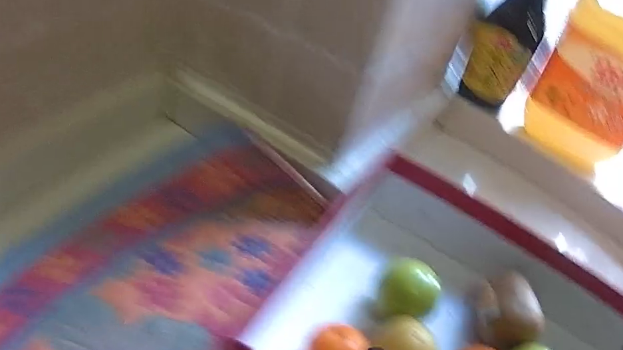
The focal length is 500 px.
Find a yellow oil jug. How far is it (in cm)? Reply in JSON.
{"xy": [609, 66], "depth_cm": 43.9}
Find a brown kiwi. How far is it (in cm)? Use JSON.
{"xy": [509, 317], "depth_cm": 33.7}
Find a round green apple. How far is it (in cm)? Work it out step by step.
Location: (409, 291)
Opposite edges: (379, 287), (441, 288)
Apparent size = √((441 - 379)² + (288 - 287)²) = 62 px
Actual size ≈ 4.6 cm
Depth = focal length × actual size / apparent size = 500 × 4.6 / 62 = 37.1 cm
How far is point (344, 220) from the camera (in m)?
0.365
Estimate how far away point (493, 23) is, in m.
0.489
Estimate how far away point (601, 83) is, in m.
0.455
